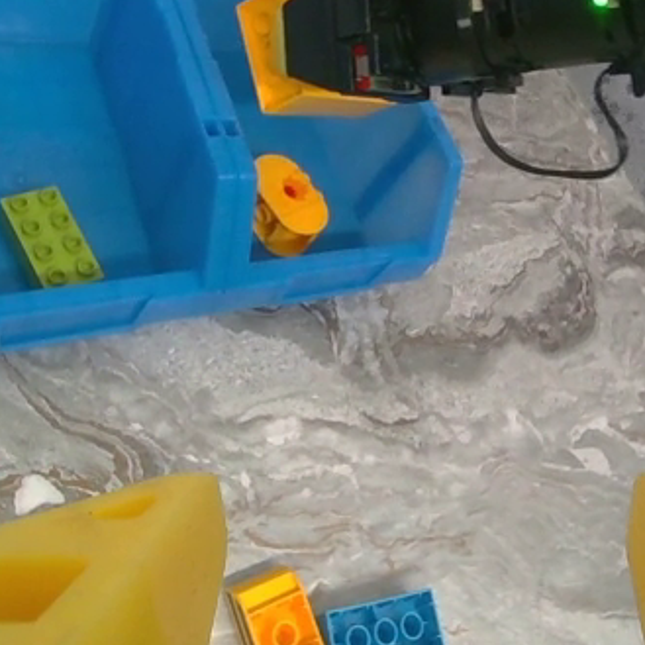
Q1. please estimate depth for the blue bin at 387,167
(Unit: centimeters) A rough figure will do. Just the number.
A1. 52

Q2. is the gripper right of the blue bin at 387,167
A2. yes

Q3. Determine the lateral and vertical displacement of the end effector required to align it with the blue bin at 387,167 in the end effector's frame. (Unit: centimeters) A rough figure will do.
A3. left 3, then down 12

